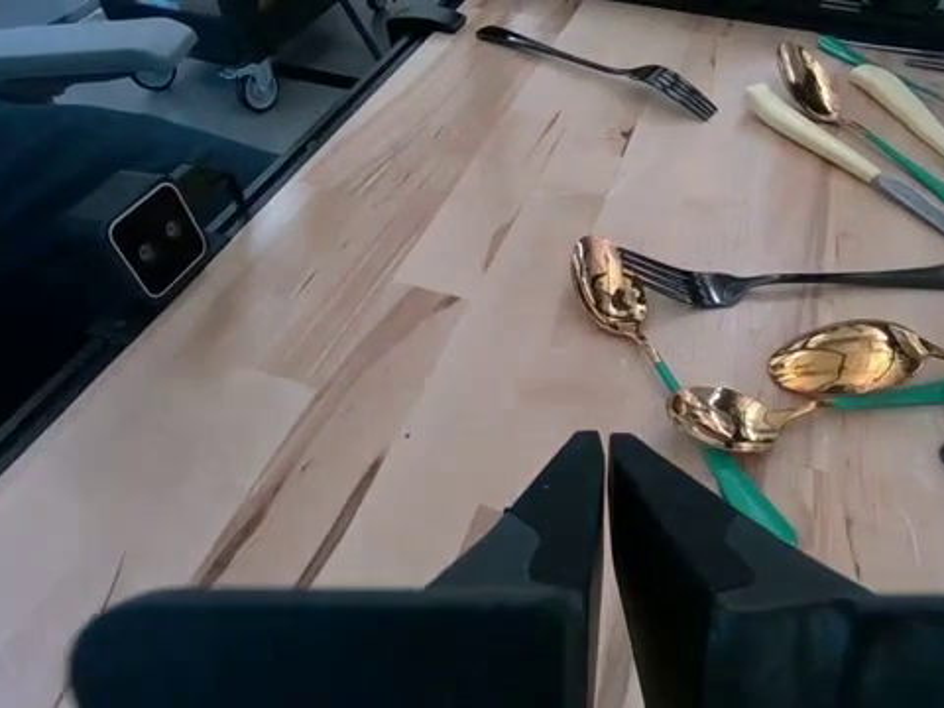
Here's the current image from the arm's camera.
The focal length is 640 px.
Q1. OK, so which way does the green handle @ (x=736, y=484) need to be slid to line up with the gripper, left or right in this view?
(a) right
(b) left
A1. b

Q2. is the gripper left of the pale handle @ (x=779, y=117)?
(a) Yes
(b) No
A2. a

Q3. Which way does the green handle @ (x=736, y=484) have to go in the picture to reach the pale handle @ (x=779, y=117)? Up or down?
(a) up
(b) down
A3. a

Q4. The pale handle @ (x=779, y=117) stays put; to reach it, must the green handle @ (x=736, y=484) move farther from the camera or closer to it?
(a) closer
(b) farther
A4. b

